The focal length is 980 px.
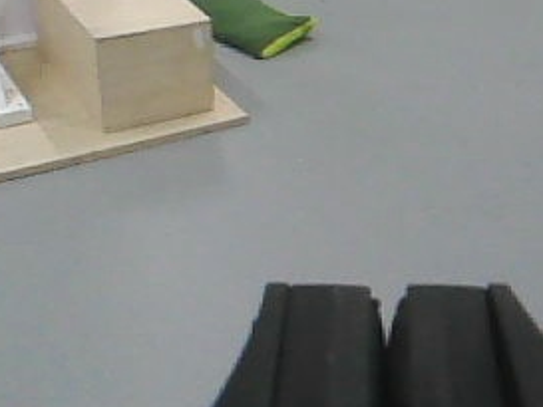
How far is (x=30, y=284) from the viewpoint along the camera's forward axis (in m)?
1.636

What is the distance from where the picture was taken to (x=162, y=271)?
165.9cm

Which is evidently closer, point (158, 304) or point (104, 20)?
point (158, 304)

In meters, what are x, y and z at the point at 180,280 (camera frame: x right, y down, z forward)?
(-0.144, 0.123, 1.638)

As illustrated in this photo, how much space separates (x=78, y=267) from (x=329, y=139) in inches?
23.54

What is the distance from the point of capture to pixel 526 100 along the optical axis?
2.181 m

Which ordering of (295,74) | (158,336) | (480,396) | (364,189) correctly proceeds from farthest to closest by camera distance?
1. (295,74)
2. (364,189)
3. (158,336)
4. (480,396)

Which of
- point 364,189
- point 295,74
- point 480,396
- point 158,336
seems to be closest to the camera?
point 480,396

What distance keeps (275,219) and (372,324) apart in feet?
5.413

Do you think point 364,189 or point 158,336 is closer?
point 158,336

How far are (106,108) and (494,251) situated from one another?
81.2cm

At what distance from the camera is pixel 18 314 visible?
1576mm

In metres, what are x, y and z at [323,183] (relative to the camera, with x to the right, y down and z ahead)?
(0.098, -0.037, 1.884)

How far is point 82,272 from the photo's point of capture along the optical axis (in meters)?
1.659

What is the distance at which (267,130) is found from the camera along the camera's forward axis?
6.787 feet

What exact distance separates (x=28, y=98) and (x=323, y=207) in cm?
73.0

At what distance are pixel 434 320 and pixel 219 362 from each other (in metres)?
1.356

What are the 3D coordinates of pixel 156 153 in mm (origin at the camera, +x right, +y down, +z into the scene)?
(-225, -99, 1984)

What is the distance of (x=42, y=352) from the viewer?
150.6cm

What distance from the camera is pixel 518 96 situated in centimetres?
220.0

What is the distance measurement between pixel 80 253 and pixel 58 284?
0.285ft

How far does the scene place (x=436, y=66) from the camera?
233.6 cm
